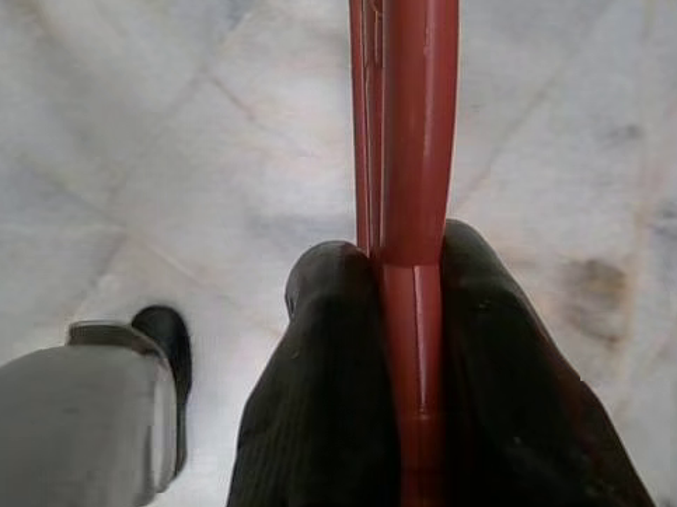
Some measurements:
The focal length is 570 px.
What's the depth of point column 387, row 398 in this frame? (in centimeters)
6.3 cm
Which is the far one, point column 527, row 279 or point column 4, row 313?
point column 527, row 279
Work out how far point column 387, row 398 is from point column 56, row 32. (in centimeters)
64.7 cm
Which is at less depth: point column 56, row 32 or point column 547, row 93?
point column 56, row 32
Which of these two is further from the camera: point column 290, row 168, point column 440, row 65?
point column 290, row 168
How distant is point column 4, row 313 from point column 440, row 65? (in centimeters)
63.5 cm
